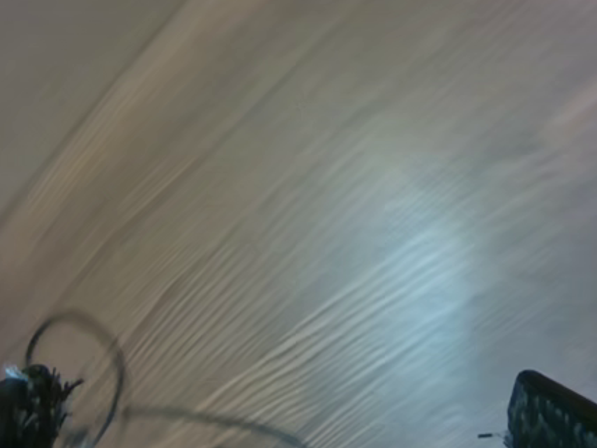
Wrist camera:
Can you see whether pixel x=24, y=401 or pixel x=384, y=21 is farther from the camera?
I think pixel x=384, y=21.
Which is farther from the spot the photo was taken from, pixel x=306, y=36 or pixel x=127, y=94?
Pixel x=127, y=94 is deeper.
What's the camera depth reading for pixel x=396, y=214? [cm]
About 39.9 centimeters.
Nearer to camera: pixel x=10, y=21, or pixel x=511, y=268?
Pixel x=511, y=268, by the look of it.
